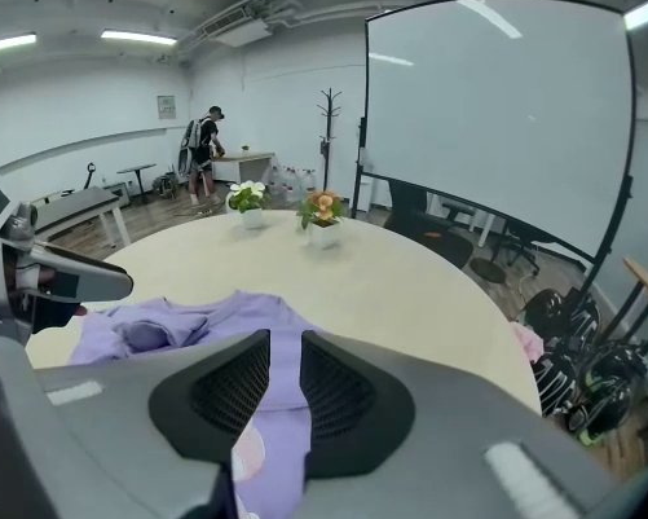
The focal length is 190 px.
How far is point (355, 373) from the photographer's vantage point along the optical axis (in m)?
0.076

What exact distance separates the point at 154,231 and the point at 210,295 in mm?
2542

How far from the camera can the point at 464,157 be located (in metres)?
0.681

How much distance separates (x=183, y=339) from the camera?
225 millimetres

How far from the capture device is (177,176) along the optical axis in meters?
3.590

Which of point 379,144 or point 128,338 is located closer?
point 128,338

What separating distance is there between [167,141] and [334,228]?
16.544ft

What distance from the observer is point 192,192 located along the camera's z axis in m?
2.435

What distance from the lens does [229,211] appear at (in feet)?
7.087

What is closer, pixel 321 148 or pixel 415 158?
pixel 415 158

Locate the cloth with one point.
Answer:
[171, 324]

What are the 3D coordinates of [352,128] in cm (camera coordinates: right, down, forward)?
(46.7, -184.3, 246.8)

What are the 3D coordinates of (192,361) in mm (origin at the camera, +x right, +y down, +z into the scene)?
(-49, 42, 63)

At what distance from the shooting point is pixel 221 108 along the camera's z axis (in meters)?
2.982

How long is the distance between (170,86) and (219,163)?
2240mm

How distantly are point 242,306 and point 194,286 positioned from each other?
0.131m

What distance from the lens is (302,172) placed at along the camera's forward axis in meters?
2.986

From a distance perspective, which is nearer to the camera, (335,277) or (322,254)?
(335,277)
